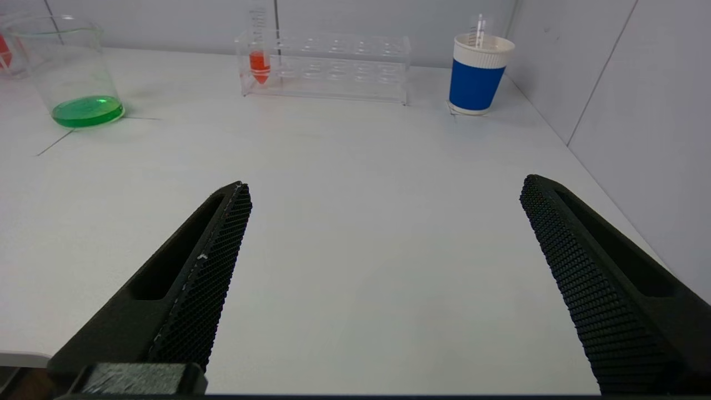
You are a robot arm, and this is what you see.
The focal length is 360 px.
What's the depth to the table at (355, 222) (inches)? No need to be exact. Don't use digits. Thirteen inches
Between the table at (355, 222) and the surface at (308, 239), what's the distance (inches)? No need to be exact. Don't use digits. Two inches
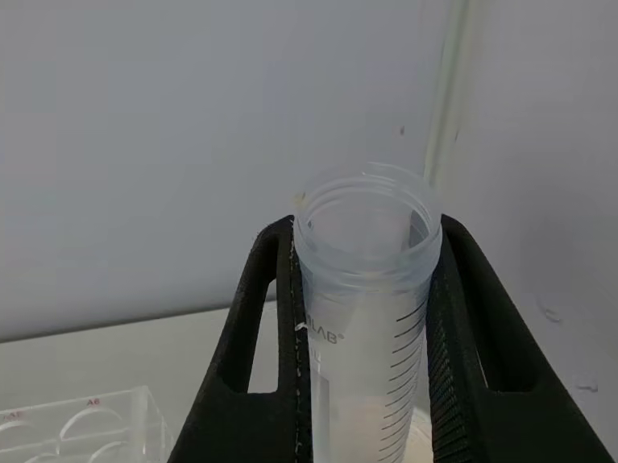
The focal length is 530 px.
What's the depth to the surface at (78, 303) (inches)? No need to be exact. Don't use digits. Fourteen inches
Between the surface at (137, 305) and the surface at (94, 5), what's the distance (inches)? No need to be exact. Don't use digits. Eight inches
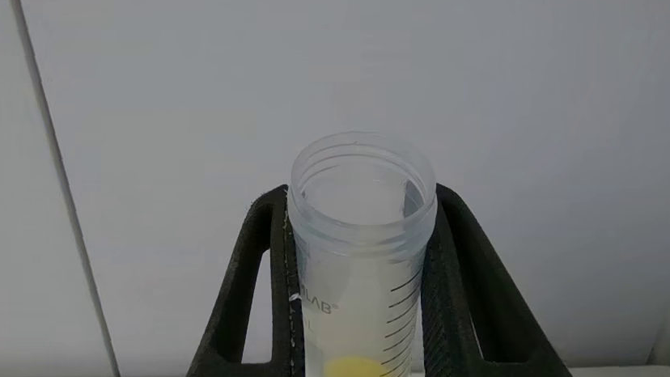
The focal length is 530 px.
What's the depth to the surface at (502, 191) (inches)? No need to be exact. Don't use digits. Thirteen inches
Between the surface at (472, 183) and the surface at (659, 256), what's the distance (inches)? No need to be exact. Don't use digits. Six inches
